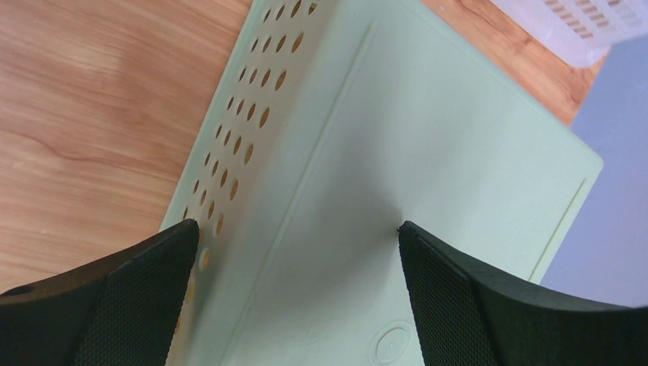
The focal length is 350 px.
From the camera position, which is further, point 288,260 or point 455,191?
point 455,191

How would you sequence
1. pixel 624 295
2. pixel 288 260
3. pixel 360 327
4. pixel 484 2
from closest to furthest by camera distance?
1. pixel 288 260
2. pixel 360 327
3. pixel 484 2
4. pixel 624 295

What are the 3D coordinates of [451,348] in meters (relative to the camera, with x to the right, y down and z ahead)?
(0.034, 0.044, 0.094)

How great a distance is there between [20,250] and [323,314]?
0.145 m

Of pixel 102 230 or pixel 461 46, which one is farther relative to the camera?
pixel 102 230

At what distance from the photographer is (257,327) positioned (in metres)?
0.125

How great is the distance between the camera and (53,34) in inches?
5.58

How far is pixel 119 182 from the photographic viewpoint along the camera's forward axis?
0.558 ft

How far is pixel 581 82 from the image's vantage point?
0.312m

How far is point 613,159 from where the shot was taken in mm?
347

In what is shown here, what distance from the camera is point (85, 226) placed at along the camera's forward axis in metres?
0.169

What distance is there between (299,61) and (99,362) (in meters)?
0.102

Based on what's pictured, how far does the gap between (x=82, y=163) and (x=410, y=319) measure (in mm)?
168

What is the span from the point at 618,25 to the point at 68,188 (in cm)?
35.3

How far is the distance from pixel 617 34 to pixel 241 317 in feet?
1.034

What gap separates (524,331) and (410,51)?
96 mm

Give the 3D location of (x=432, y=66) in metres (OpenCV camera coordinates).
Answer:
(0.040, -0.043, 0.131)

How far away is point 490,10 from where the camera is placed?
0.797 feet

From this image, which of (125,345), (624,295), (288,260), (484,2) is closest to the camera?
(125,345)

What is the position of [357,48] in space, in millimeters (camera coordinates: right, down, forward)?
(11, -44, 116)

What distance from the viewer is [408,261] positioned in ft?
0.438

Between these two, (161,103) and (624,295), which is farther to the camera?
(624,295)

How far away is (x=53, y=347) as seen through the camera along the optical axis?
0.213 ft
